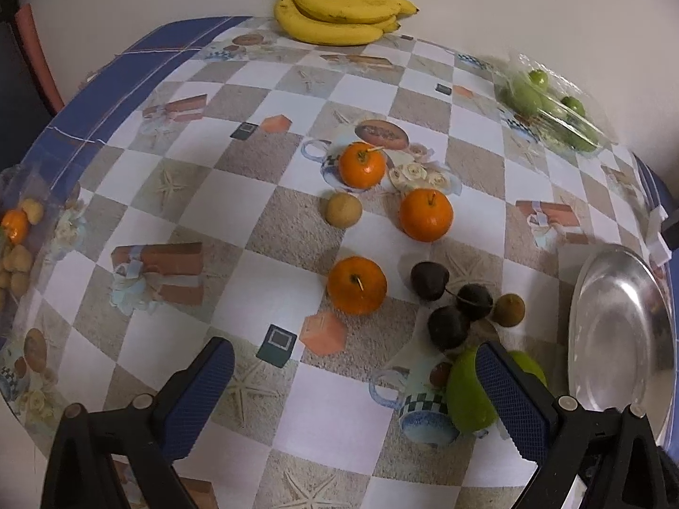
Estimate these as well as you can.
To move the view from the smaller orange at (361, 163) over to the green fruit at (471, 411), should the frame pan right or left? Right.
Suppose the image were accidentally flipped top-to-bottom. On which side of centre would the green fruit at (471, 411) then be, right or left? Right.
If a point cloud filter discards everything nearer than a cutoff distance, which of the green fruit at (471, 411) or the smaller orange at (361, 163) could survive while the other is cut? The smaller orange.
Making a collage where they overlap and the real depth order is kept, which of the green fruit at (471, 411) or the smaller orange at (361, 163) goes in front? The green fruit.
